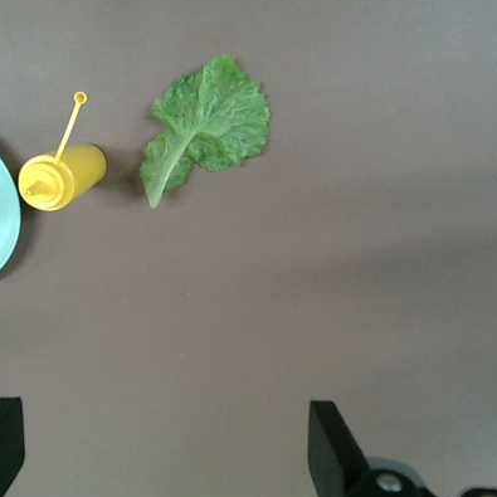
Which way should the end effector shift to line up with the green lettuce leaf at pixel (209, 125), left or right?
Confirmed: right.
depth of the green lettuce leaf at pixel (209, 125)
Roughly 51.1 centimeters from the viewpoint.
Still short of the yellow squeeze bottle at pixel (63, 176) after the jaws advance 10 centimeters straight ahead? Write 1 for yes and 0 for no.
1
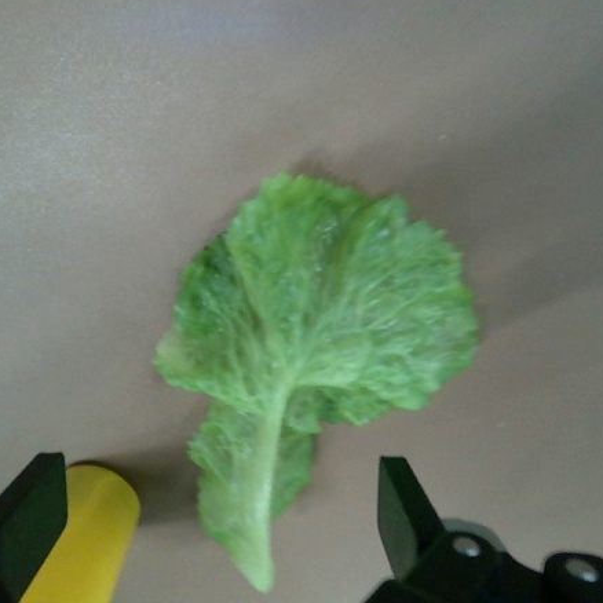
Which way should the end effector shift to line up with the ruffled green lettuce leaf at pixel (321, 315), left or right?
Confirmed: right.
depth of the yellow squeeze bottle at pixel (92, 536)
Roughly 22.7 centimeters from the viewpoint.
